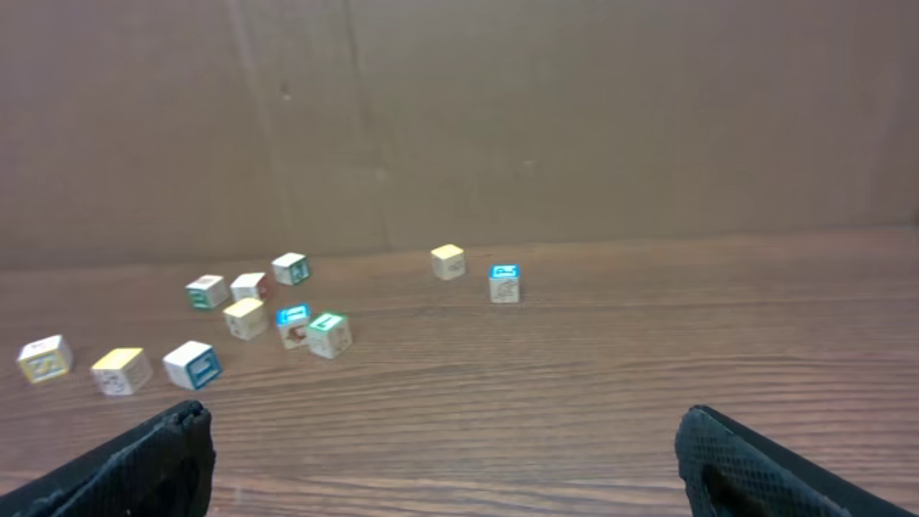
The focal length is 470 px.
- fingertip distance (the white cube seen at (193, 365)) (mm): 396
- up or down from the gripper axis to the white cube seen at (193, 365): down
